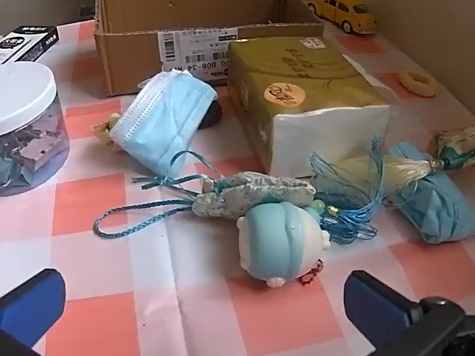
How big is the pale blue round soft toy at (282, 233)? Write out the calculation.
Real size ≈ 4.4 cm
Endpoints: (280, 203), (287, 281)
Apparent size = √((287 - 280)² + (281 - 203)²) = 78 px
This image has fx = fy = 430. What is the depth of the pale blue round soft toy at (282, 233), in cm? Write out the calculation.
Depth = focal length · real size / apparent size = 430 · 4.4 / 78 = 24.3 cm
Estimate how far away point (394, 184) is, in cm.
27.4
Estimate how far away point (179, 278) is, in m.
0.255
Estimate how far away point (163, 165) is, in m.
0.314
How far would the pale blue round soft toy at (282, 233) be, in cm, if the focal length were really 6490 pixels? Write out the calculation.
Depth = focal length · real size / apparent size = 6490 · 4.4 / 78 = 366.1 cm
